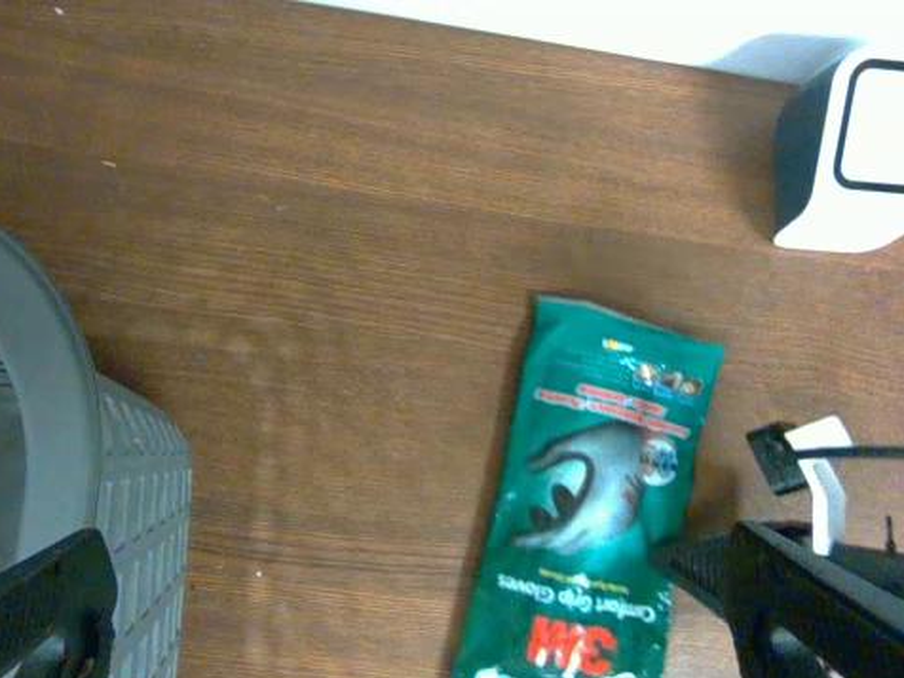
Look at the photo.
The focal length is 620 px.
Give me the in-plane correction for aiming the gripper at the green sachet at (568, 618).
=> That's 101mm to the right and 277mm down.
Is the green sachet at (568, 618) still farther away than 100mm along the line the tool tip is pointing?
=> Yes.
